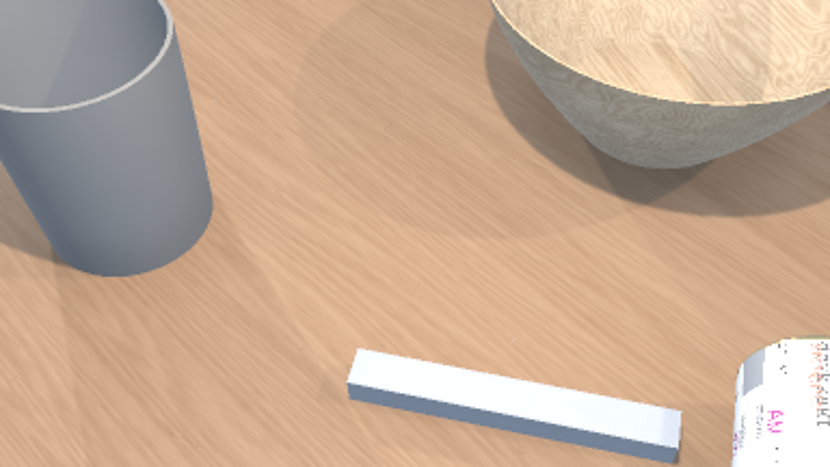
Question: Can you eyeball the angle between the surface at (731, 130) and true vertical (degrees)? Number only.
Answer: 26

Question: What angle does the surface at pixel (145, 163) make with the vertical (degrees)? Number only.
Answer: 2

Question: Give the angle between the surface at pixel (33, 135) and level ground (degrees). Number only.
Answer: 89

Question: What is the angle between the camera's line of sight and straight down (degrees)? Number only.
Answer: 40

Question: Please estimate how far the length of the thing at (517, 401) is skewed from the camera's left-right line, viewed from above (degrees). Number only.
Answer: 14

